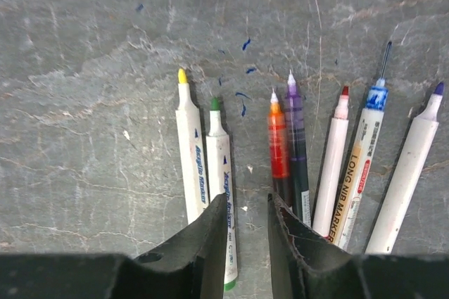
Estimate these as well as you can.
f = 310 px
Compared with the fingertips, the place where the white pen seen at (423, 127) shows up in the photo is higher.
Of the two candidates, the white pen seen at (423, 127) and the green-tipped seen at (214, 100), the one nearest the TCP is the green-tipped.
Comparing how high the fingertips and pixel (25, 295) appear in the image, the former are higher.
